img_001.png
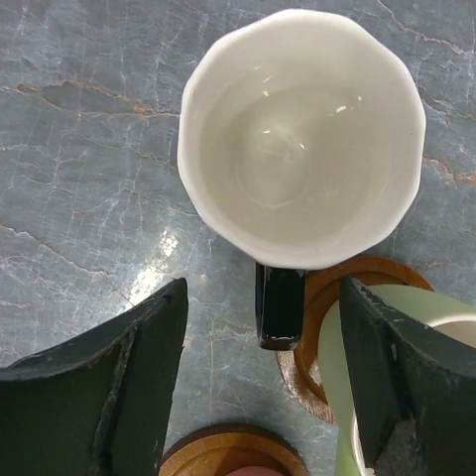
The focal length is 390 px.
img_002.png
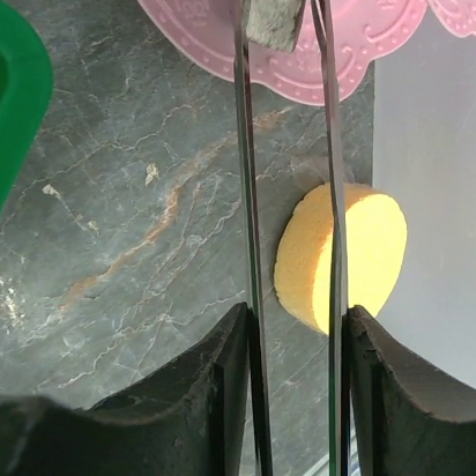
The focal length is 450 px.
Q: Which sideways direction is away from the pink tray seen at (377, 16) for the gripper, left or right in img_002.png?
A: left
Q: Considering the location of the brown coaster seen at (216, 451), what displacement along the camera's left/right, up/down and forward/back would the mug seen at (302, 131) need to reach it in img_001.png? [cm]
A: 5.2 cm to the left, then 19.3 cm down, then 1.4 cm forward
